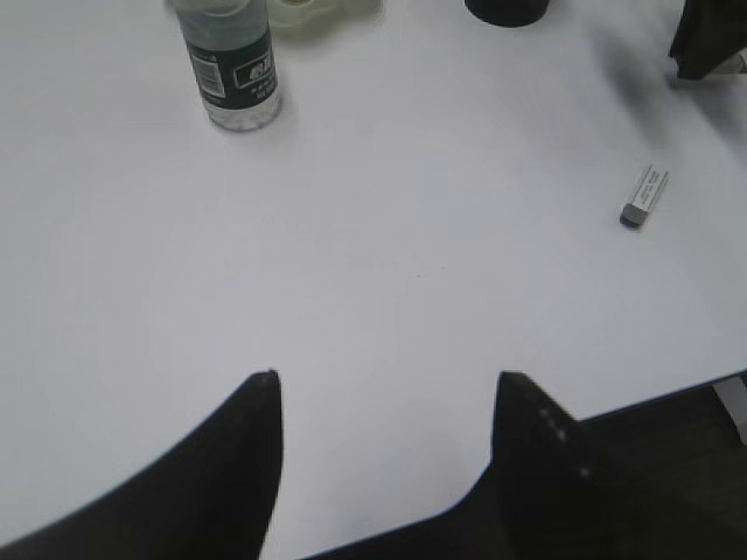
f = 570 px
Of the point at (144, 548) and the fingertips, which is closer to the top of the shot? The fingertips are closer to the top edge than the point at (144, 548).
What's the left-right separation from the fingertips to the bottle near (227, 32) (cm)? Taken left-right from the claw, the bottle near (227, 32) is located 9.7 cm to the left.
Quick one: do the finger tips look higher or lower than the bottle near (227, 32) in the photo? The finger tips are lower in the photo.
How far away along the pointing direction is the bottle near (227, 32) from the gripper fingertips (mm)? Only counting the approach direction, the bottle near (227, 32) is forward of the fingertip plane by 292 mm.
